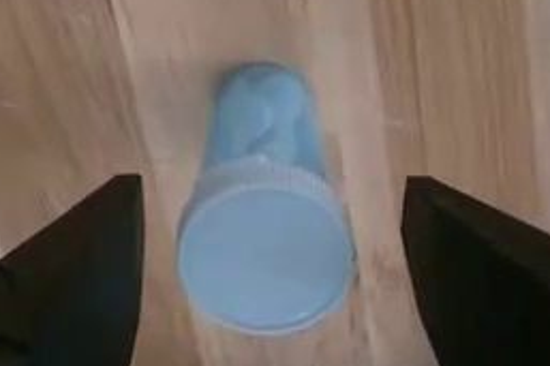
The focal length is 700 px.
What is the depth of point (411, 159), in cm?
16.1
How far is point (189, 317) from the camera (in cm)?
17.9
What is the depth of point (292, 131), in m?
0.12
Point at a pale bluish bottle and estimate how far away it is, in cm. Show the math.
Location: (264, 240)
Edge pixels: (191, 199), (337, 199)
Apparent size = 337 − 191 = 146 px
Actual size ≈ 2.1 cm
Depth = focal length × actual size / apparent size = 700 × 2.1 / 146 = 10.1 cm
